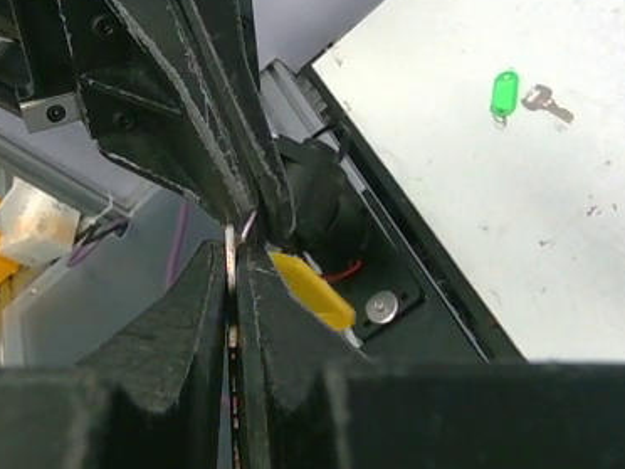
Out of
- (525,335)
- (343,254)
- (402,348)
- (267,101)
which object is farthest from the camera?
(267,101)

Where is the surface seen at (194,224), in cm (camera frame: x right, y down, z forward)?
(-14.1, -1.2, 78.0)

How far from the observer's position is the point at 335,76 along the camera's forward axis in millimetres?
755

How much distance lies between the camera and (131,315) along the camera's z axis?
77.6 cm

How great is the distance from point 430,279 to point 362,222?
7.9cm

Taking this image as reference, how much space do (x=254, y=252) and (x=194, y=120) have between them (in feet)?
0.129

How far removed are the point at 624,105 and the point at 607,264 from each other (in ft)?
0.449

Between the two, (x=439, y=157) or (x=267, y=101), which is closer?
(x=439, y=157)

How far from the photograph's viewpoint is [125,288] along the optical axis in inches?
31.59

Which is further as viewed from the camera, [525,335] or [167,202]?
[167,202]

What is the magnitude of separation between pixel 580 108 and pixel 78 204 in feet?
1.914

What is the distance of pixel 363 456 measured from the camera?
3.5 cm

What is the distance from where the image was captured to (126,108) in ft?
0.632

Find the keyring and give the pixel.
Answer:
(311, 289)

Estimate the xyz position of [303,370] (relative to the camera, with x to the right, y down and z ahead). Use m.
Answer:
(-0.001, 0.016, 0.080)

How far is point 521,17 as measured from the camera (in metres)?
0.641

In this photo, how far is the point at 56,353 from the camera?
32.48 inches

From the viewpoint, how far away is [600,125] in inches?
21.86
